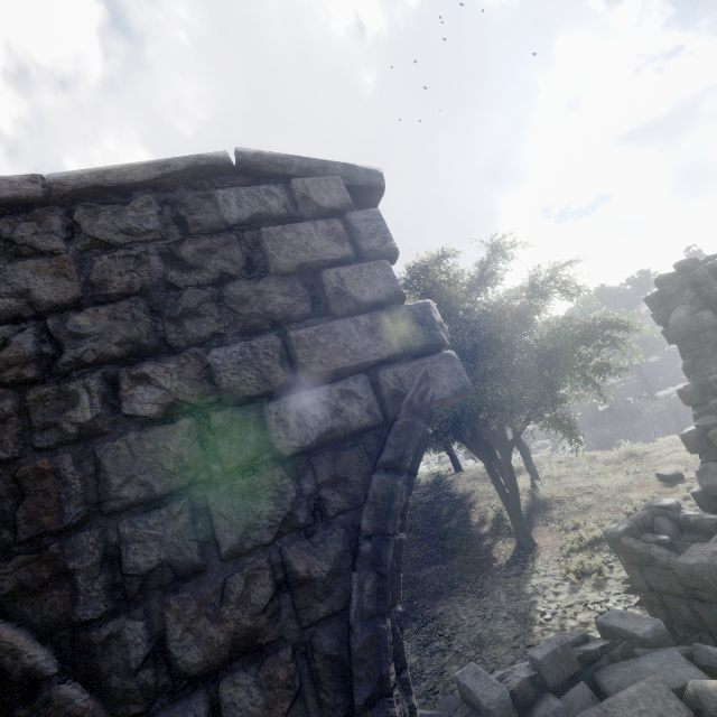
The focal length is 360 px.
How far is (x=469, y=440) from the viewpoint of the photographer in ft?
41.4

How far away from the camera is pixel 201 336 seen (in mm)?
2236

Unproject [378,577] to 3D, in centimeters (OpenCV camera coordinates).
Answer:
(10, 115, 188)

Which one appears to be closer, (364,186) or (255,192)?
(255,192)

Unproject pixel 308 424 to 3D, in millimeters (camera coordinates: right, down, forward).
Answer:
(-291, 383, 2096)

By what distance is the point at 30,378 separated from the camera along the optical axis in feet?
6.43

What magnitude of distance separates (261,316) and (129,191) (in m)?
1.36

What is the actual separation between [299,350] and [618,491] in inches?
603

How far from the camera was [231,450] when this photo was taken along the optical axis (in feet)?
6.60

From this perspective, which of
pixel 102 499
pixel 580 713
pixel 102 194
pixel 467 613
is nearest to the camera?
pixel 102 499

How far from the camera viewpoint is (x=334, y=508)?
2.00m

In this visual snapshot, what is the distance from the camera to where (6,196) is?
7.57 feet

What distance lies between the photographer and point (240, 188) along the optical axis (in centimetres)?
271

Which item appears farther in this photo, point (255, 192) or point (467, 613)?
point (467, 613)

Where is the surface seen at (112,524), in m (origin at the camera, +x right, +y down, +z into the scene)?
(-1.22, 0.82, 1.77)

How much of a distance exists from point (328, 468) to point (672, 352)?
80409mm

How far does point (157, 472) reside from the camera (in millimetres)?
1900

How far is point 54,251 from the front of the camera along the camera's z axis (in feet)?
7.44

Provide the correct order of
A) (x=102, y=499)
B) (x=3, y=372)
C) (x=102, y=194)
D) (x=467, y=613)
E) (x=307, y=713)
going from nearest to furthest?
(x=307, y=713) < (x=102, y=499) < (x=3, y=372) < (x=102, y=194) < (x=467, y=613)

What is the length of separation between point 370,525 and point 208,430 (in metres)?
1.04

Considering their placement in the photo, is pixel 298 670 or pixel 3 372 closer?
pixel 298 670

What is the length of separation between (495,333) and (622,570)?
21.8ft

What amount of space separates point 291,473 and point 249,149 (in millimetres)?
2485
